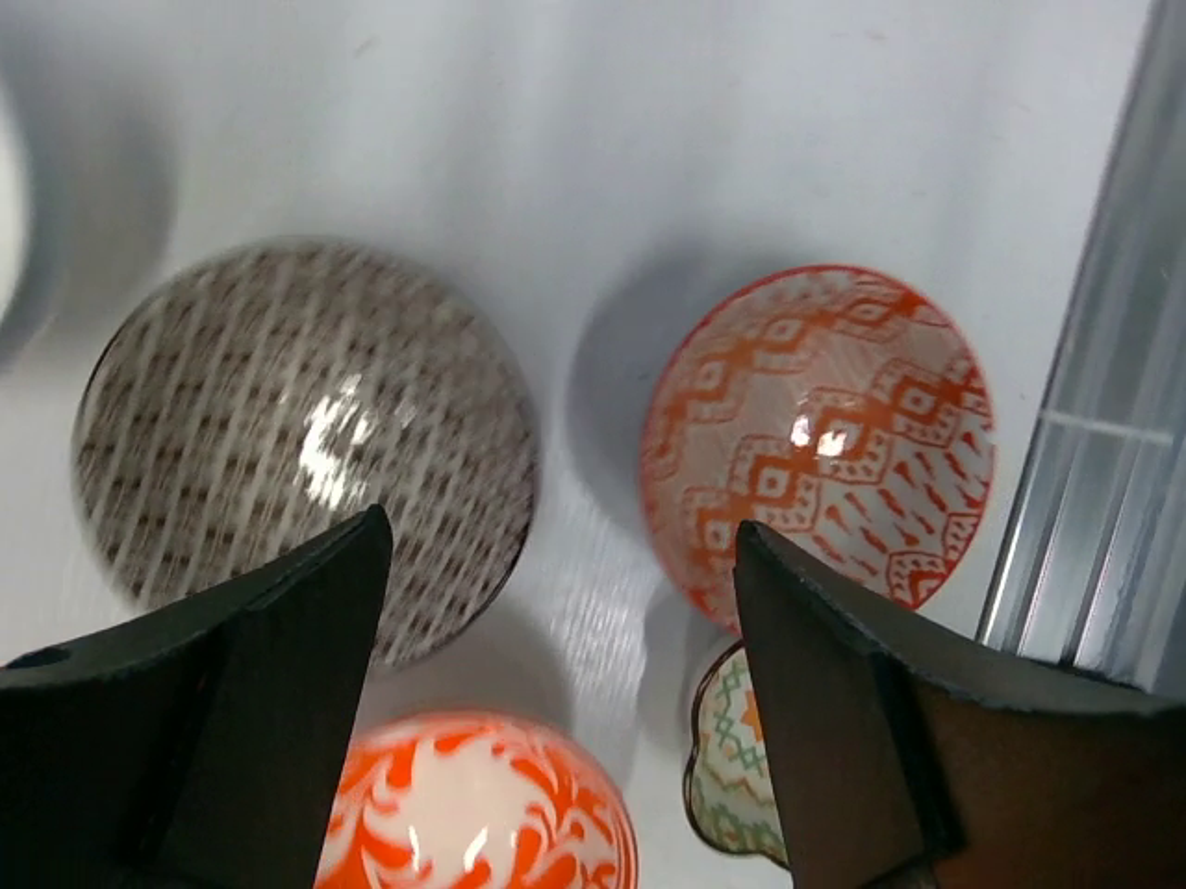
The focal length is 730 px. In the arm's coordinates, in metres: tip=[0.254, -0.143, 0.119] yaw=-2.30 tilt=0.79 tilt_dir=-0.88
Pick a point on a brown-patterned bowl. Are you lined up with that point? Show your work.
Brown-patterned bowl: pixel (299, 384)
Spot straight below the gripper: (541, 493)
Error right in the image ≈ -0.067 m
Error up in the image ≈ 0.030 m
Image right, in the arm's axes = (cos(yaw), sin(yaw)) = (cos(-2.30), sin(-2.30)) = (-0.666, -0.746)
Image up, in the arm's axes = (-sin(yaw), cos(yaw)) = (0.746, -0.666)
Move = error right · image right + error up · image up = -0.067 · (-0.666, -0.746) + 0.030 · (0.746, -0.666) = (0.067, 0.030) m
Goal = tip + move = (0.254, -0.143) + (0.067, 0.030) = (0.321, -0.113) m
Length of the move = √(0.067² + 0.030²) = 0.073 m
Lined up (within 0.02 m)? 0.073 ≥ 0.02, so no
